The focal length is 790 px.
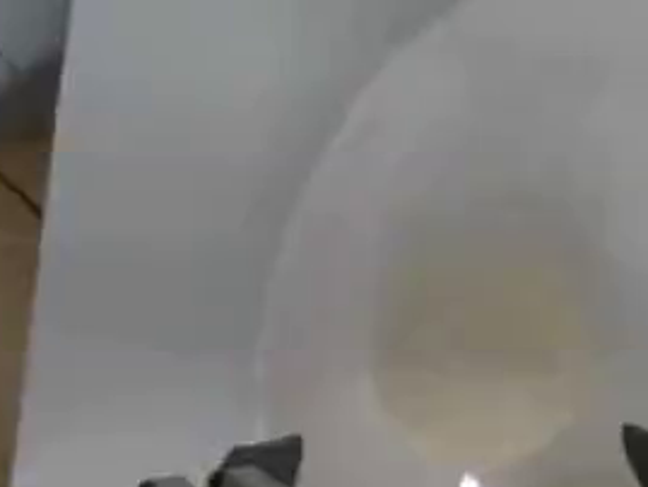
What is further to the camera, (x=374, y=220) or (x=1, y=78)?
(x=1, y=78)

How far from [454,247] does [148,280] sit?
109 mm

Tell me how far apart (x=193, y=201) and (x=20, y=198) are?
2.723ft

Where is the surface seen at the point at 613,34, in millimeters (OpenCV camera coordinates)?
(107, -77, 280)

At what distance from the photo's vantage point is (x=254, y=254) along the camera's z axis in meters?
0.285

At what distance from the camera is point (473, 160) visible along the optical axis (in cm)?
28.3

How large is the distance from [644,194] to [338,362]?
132 millimetres

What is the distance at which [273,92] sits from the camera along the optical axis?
0.287 m

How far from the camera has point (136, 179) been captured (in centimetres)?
28.5

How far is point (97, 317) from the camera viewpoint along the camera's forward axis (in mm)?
284

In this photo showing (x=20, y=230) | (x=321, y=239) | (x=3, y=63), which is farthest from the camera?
(x=20, y=230)

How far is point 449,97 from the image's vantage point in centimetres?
28.1

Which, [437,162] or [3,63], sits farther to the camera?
[3,63]

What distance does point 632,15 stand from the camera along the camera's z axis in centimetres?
27.9

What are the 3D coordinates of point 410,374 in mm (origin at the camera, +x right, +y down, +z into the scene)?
(32, 48, 284)

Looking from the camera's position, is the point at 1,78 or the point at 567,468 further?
the point at 1,78

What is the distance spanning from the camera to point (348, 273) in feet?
0.924

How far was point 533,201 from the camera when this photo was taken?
0.937ft

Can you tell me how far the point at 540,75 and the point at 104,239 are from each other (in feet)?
0.543

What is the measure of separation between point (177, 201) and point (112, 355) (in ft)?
0.190

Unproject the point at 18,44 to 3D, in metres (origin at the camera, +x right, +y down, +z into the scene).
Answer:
(-0.301, -0.198, 0.834)

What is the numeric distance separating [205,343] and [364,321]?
56 millimetres

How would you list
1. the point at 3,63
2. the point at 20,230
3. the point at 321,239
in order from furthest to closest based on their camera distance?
the point at 20,230, the point at 3,63, the point at 321,239
